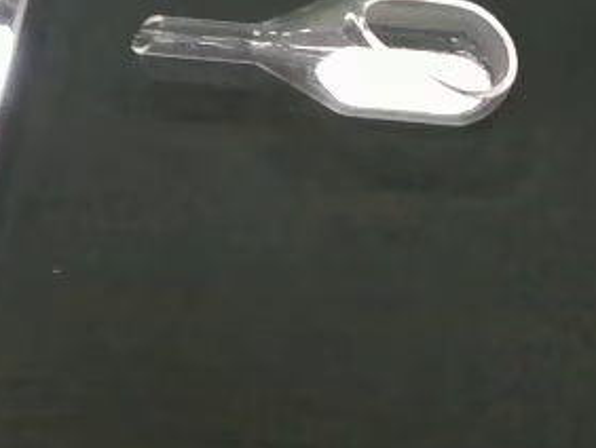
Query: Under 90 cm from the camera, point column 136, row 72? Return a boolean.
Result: True
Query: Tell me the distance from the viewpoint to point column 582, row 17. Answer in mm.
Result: 388 mm.
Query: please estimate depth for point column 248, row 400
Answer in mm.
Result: 323 mm.
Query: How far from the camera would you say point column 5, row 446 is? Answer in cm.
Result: 31.6 cm.
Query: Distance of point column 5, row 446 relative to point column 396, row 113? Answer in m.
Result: 0.141 m.
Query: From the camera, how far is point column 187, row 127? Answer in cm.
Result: 36.5 cm.
